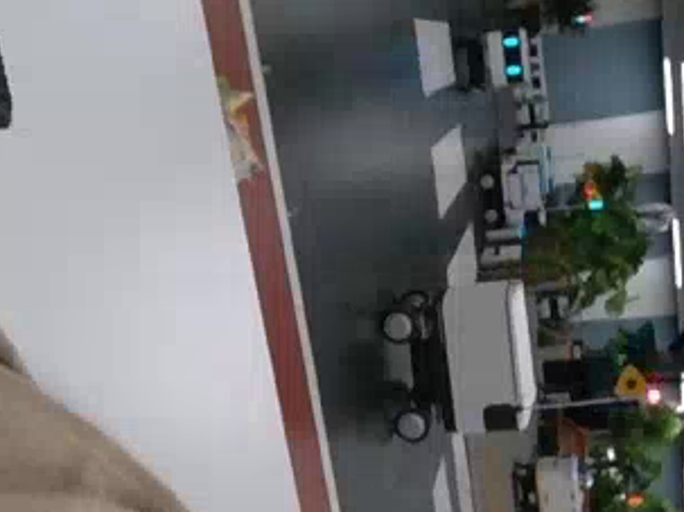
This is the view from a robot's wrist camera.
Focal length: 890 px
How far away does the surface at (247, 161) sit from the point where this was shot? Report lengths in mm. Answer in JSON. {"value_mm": 2118}
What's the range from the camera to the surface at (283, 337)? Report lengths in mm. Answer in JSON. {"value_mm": 3096}
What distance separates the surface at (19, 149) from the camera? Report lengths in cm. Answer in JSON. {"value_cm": 37.2}
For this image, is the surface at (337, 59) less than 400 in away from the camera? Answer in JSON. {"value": true}
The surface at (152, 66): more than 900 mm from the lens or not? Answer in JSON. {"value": false}
